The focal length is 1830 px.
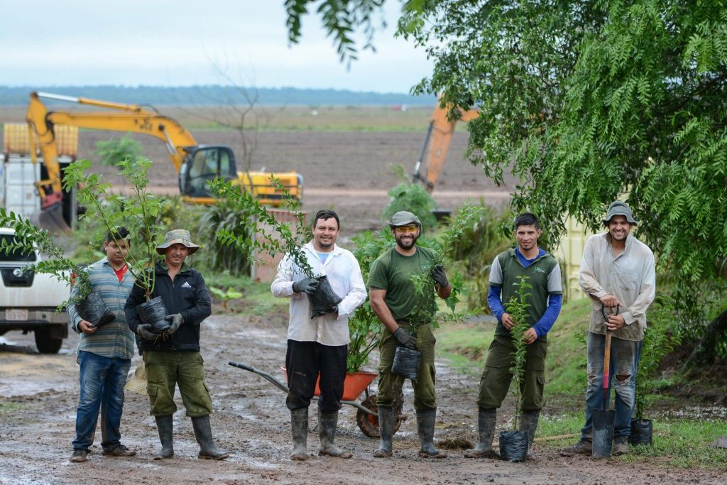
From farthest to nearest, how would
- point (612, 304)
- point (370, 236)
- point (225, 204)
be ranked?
1. point (225, 204)
2. point (370, 236)
3. point (612, 304)

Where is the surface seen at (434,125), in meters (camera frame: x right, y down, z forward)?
(1.49, -2.48, 38.80)

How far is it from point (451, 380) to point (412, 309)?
318 inches

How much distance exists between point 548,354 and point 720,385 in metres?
3.94

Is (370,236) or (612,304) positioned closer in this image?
(612,304)

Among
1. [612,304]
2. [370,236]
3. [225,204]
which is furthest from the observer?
[225,204]

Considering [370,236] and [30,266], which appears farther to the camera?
[370,236]

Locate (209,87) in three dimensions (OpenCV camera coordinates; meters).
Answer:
(-0.32, -0.32, 3.78)

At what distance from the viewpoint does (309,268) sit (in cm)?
1336

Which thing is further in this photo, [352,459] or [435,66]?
[435,66]

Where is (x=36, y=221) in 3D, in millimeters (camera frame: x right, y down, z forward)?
(-8147, -531, 45714)

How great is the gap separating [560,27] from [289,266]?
4.48m

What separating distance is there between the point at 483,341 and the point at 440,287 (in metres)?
11.2

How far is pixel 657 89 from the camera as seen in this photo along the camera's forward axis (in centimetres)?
1433

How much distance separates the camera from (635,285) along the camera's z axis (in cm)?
1342

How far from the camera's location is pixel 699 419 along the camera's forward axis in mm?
16524

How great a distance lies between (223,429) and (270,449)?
1.93m

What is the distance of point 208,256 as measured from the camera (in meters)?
36.5

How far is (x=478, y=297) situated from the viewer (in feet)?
91.1

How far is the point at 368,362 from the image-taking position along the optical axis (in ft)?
75.5

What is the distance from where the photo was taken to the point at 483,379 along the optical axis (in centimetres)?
1426

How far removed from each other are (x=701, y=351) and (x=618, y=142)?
4.97 m

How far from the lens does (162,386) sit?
13238mm
